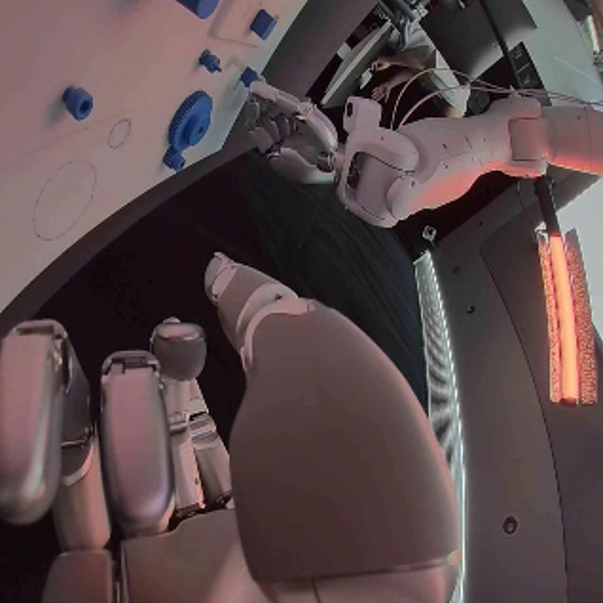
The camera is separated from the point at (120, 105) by 5.6 in.
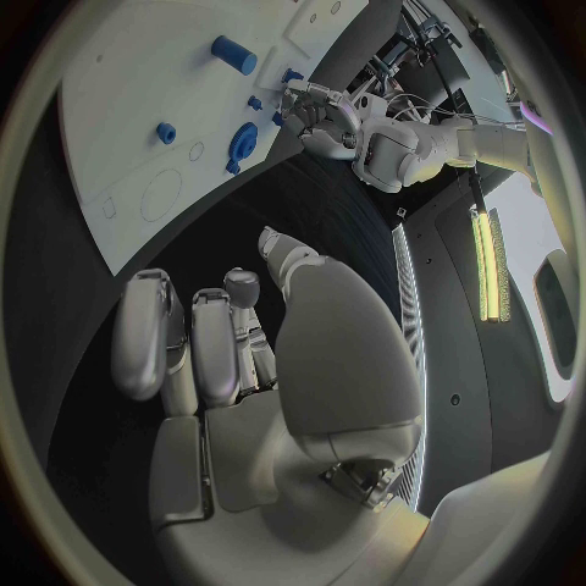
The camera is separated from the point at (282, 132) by 13.7 in.
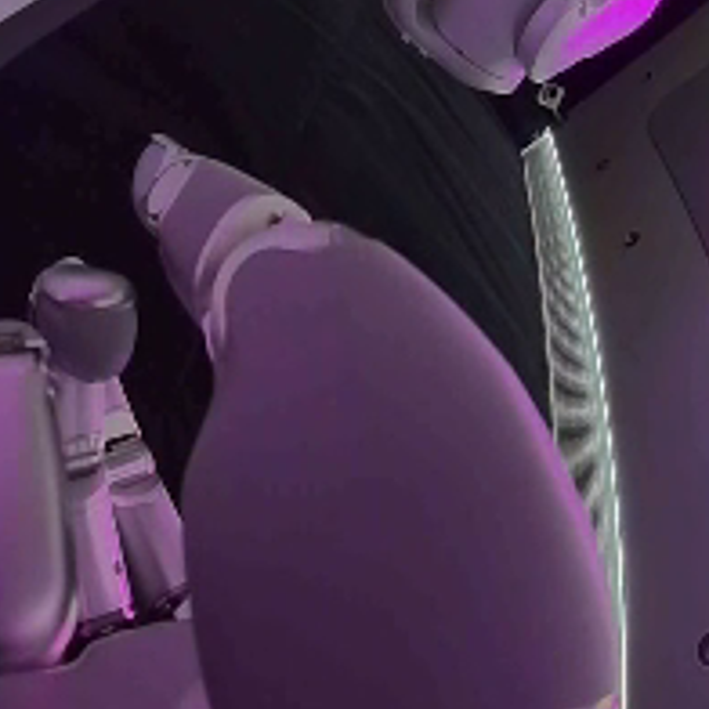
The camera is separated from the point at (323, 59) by 57.1 in.
